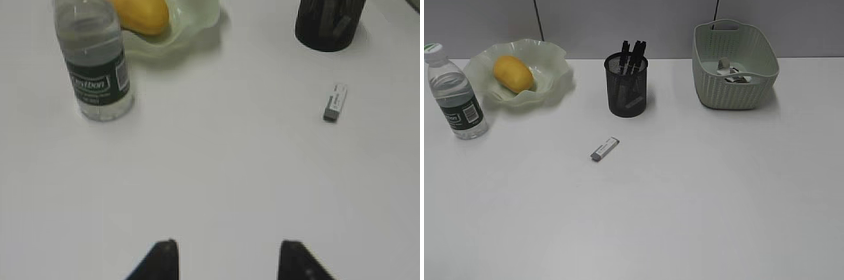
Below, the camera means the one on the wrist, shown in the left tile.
1. Which way, and how far, should the hand shift sideways to be centered on the eraser @ x=335, y=102?
[a] left by 5.0 in [b] right by 5.0 in
b
2. In the approach direction, what's the distance between the fingertips and the eraser @ x=335, y=102?
[a] 16.0 in [b] 73.8 in [c] 34.4 in [d] 7.4 in
a
